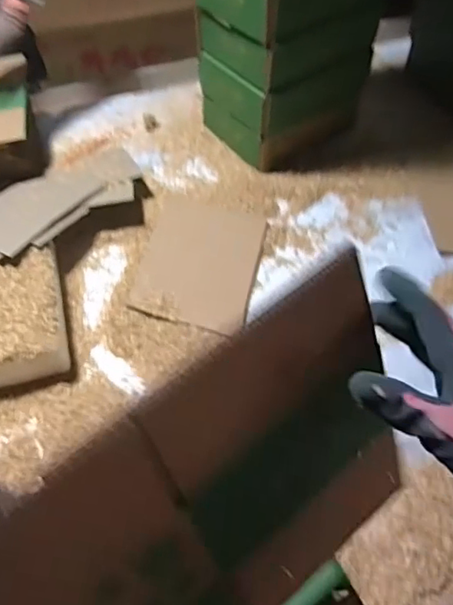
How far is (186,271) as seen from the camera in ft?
2.962

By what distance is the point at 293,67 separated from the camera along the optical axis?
2.844 ft

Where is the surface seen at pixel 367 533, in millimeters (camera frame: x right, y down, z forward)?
(156, 255, 700)

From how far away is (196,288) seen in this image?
2.888 feet

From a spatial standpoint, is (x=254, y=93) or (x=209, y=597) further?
(x=254, y=93)

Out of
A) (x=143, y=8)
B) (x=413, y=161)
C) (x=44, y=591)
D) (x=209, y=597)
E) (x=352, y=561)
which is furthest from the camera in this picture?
(x=143, y=8)

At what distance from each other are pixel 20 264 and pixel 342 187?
60.0 centimetres

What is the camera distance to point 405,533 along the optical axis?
2.312 ft

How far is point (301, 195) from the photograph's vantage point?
1.018 meters

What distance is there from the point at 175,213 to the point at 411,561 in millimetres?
607

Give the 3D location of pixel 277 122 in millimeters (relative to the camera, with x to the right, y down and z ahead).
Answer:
(90, -325, 949)

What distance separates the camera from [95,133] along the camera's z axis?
1126 millimetres

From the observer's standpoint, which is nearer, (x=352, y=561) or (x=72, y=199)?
(x=352, y=561)

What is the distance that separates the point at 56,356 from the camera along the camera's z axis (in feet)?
2.534

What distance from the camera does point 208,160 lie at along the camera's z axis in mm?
1078

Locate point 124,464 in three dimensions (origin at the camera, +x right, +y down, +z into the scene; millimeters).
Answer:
(-61, 91, 332)

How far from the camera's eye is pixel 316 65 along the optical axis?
0.899 metres

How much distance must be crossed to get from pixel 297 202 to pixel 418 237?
21.1cm

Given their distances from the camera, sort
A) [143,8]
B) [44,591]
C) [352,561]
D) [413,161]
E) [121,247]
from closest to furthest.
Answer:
[44,591], [352,561], [121,247], [413,161], [143,8]

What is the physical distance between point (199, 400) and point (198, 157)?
0.822 meters

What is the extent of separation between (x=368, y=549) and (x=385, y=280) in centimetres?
39.2

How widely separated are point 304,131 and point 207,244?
0.288 metres

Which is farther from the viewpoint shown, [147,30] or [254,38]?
[147,30]
